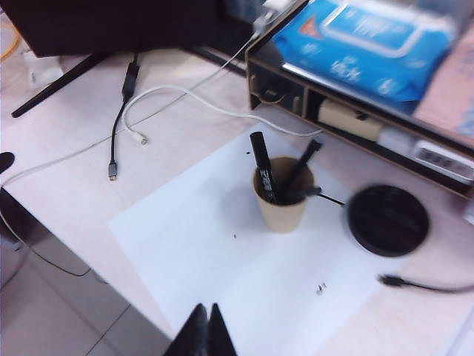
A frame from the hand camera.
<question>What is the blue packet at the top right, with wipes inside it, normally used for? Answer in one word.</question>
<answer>Cleaning</answer>
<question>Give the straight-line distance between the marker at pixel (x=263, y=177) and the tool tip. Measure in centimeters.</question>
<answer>31.6</answer>
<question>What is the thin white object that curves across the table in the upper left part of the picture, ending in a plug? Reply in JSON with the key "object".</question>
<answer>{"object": "cable"}</answer>
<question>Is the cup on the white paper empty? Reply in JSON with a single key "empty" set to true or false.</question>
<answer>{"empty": false}</answer>
